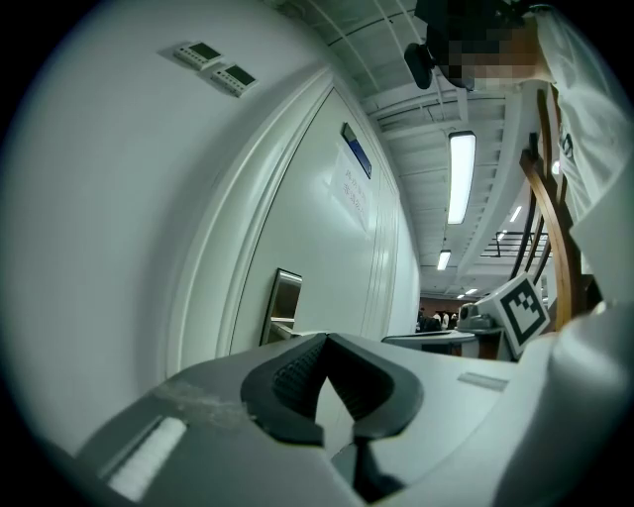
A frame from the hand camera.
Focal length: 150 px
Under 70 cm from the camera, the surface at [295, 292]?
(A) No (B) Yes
B
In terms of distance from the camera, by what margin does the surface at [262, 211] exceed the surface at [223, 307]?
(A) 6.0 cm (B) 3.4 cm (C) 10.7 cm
A
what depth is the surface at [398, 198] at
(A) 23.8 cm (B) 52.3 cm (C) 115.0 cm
C
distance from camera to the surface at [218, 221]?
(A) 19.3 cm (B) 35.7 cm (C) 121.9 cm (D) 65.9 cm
A
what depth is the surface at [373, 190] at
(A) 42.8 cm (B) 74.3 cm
B
